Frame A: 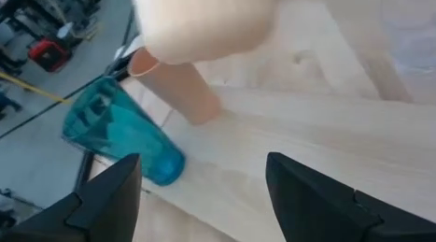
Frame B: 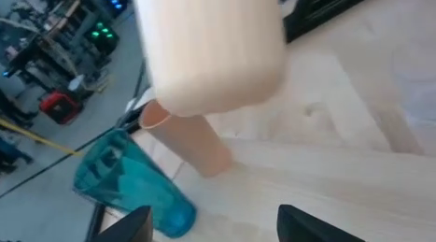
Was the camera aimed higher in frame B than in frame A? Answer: yes
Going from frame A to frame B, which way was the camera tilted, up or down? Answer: up
